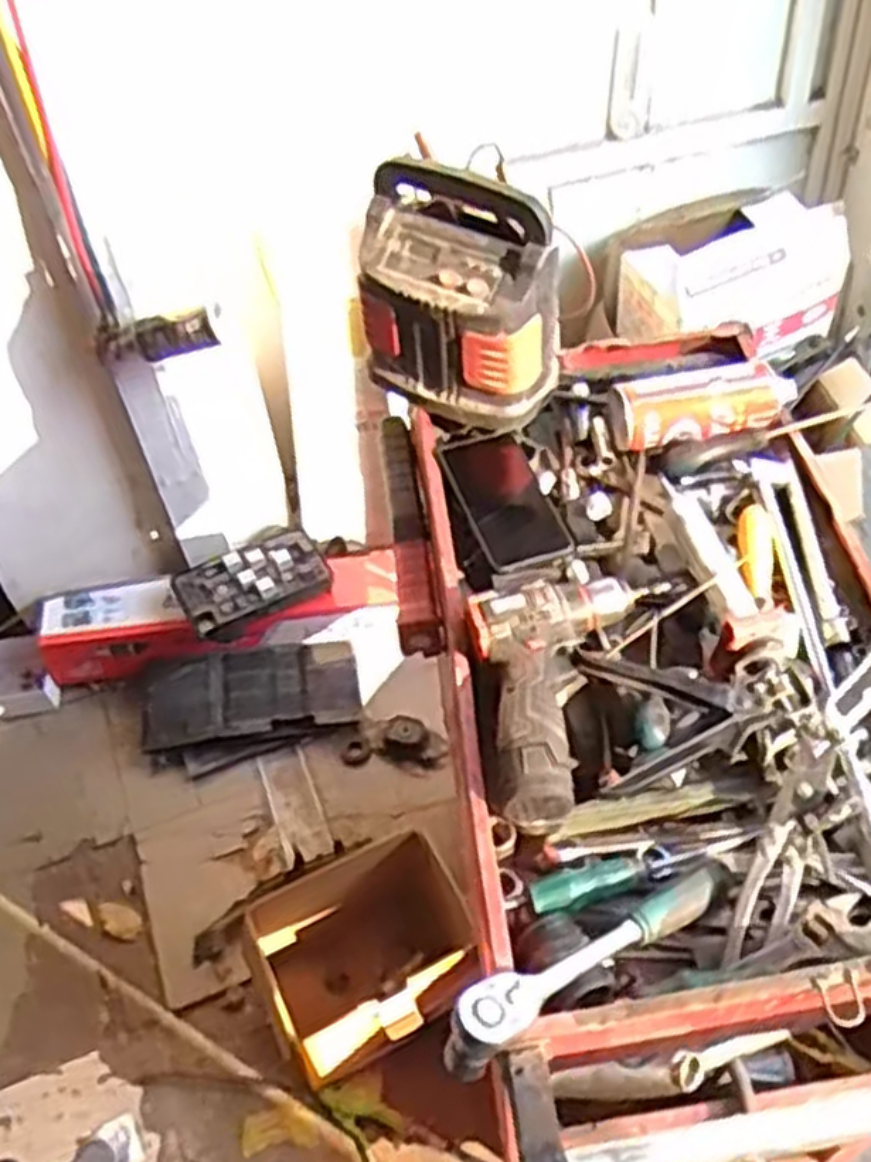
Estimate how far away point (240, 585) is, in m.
1.72
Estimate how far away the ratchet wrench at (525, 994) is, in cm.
69.9
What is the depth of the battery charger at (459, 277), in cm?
99.5
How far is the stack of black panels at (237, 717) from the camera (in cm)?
175.1
